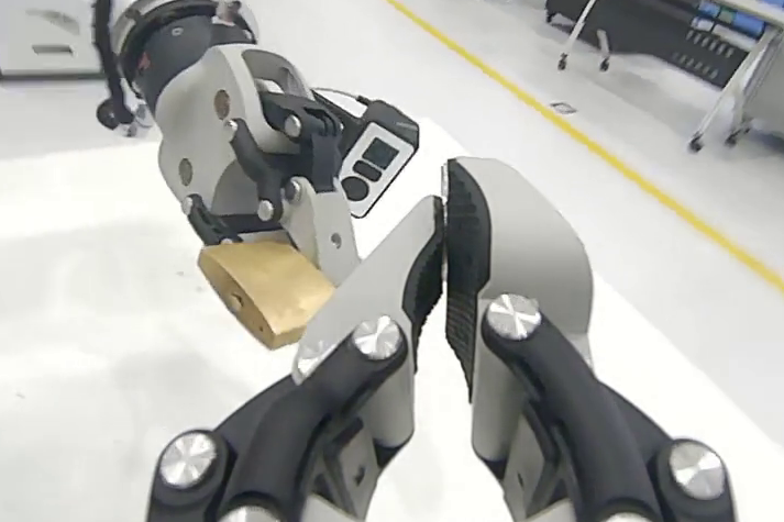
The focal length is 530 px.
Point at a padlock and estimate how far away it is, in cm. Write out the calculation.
Position in the image: (264, 298)
Opposite edges: (232, 312), (295, 249)
Span in the image = sqrt((295 - 232)^2 + (312 - 249)^2) = 89 px
Real span: about 3.2 cm
Depth = focal length * real span / span in the image = 530 * 3.2 / 89 = 19.1 cm
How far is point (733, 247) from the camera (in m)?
2.105
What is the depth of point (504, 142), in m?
2.499
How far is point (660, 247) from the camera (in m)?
2.015
